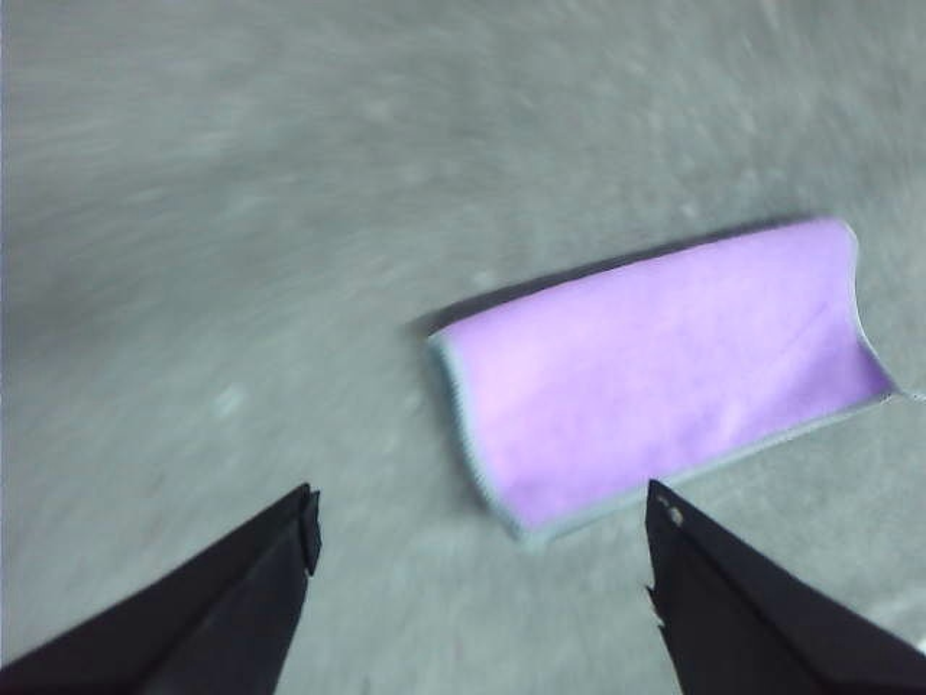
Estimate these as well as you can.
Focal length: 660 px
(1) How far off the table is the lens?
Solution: 29.1 centimeters
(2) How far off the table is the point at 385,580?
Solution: 0.0 centimeters
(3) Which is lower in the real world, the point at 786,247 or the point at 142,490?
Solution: the point at 142,490
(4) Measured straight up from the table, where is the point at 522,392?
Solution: 1.7 centimeters
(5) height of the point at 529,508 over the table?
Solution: 2.1 centimeters
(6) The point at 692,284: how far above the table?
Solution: 1.8 centimeters
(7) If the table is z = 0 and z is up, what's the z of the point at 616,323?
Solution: 1.7 centimeters
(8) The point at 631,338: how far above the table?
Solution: 1.6 centimeters
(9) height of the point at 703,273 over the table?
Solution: 1.8 centimeters
